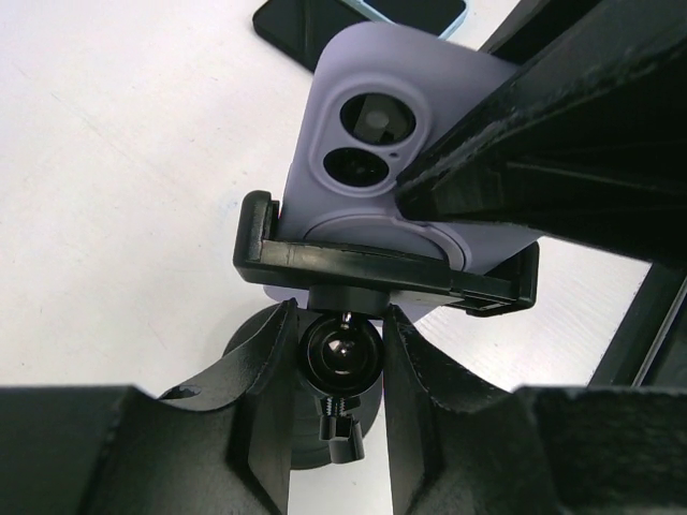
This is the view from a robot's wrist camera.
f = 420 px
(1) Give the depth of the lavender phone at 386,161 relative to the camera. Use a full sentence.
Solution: The range from the camera to the lavender phone at 386,161 is 4.4 inches.
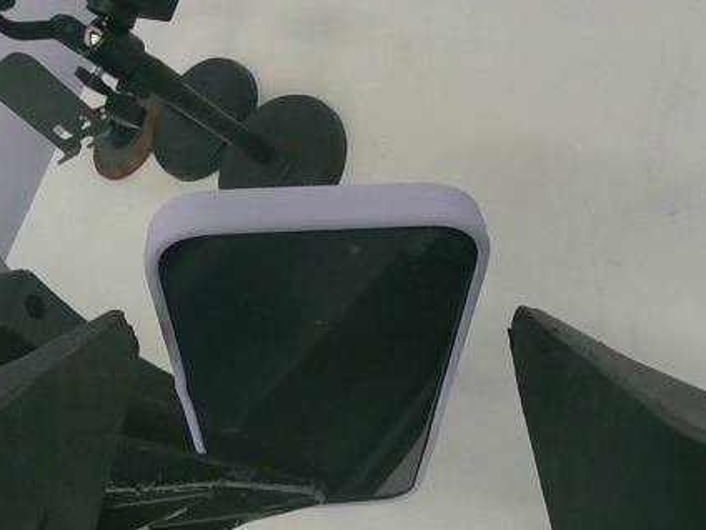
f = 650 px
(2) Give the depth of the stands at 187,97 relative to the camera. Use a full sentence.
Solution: The range from the camera to the stands at 187,97 is 15.6 inches.
